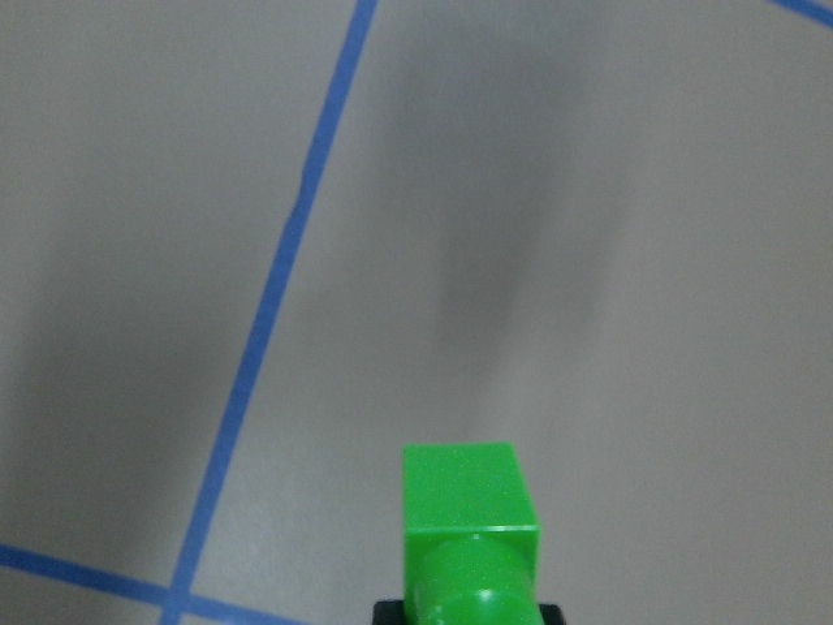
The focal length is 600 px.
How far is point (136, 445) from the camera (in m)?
0.29
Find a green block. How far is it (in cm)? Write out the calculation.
Position in the image: (473, 530)
Opposite edges: (405, 535), (538, 533)
Apparent size = √((538 - 405)² + (535 - 533)²) = 133 px
Actual size ≈ 2.8 cm
Depth = focal length × actual size / apparent size = 600 × 2.8 / 133 = 12.6 cm
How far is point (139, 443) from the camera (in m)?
0.29
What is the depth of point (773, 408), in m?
0.34
